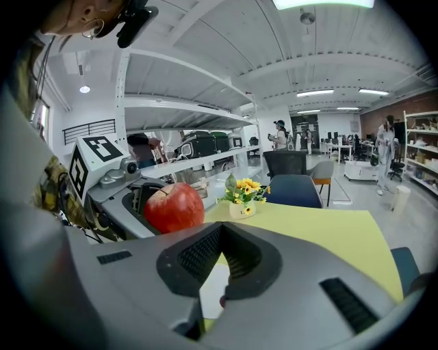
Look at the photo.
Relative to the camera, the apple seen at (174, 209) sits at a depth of 10.9 cm.
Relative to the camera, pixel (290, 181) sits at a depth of 68.5 cm.
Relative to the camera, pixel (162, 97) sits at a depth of 102.7 cm.
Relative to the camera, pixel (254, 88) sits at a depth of 277.8 cm.
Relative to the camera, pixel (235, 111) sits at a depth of 201.9 cm.
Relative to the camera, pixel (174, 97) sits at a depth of 114.8 cm.
